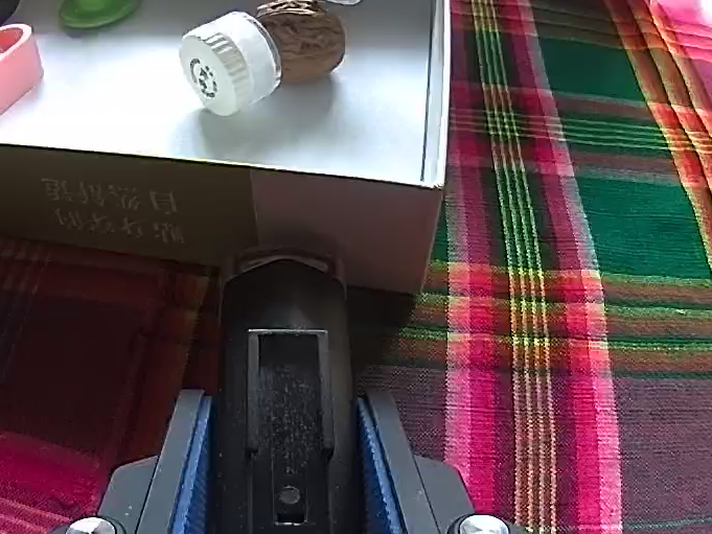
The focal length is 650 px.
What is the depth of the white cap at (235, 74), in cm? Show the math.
Real size ≈ 2.7 cm
Opposite edges: (211, 21), (250, 106)
Size in the image = √((250 − 211)² + (106 − 21)²) = 94 px
Depth = focal length × real size / size in the image = 650 × 2.7 / 94 = 18.7 cm
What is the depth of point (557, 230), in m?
0.159
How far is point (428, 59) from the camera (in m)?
0.204
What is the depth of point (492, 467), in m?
0.122
